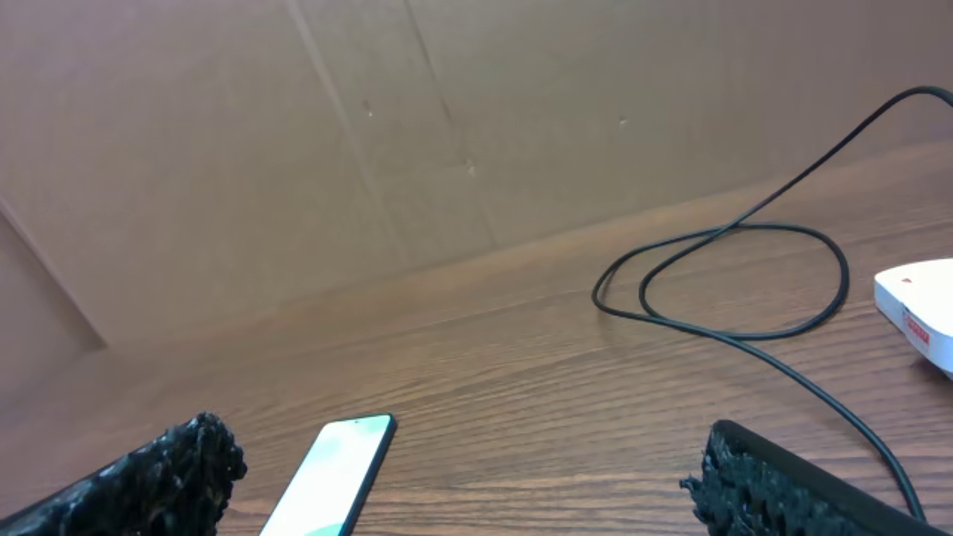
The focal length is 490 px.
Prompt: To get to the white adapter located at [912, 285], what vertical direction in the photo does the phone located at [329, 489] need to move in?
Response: Up.

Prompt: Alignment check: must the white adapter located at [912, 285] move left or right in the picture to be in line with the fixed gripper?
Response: Left.

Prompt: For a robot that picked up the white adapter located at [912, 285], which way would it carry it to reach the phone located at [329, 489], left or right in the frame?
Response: Left.

